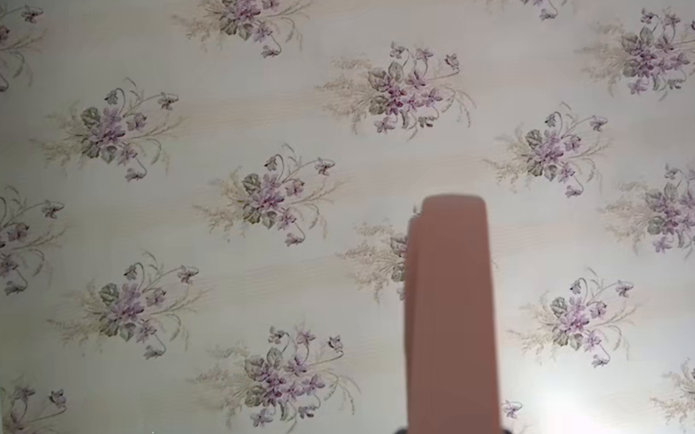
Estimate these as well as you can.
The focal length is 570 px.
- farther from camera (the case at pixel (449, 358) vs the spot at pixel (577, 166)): The spot at pixel (577, 166).
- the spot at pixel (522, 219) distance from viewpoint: 76.7 cm.
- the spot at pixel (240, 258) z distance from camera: 80.1 cm.
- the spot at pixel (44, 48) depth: 79.9 cm.
